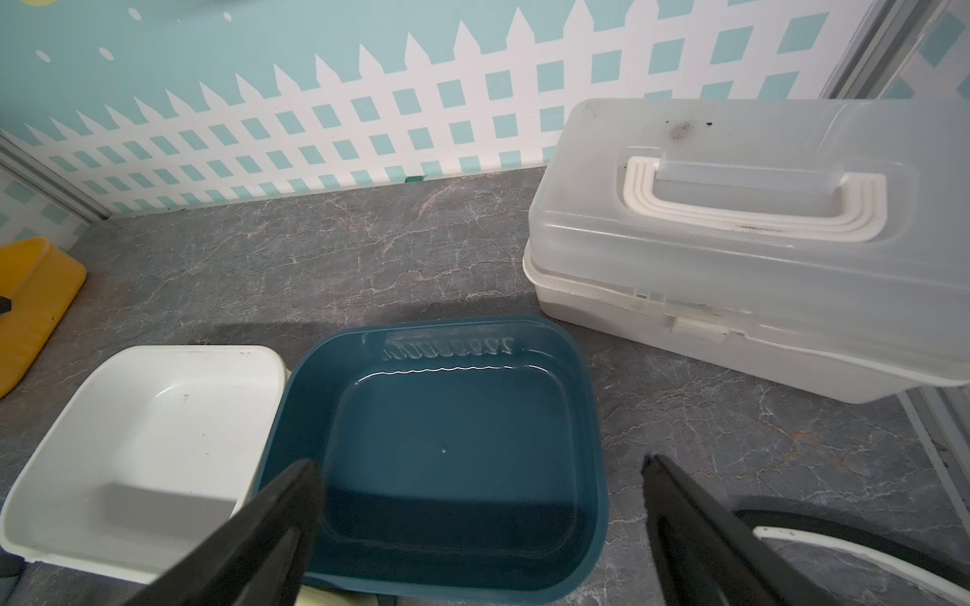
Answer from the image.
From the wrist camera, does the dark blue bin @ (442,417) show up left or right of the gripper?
Left, judging by the image.
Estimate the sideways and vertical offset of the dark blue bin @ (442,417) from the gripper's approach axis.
Move the gripper 3.3 cm left and 14.0 cm down.
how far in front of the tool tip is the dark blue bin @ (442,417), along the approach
About 16.3 cm, forward only.
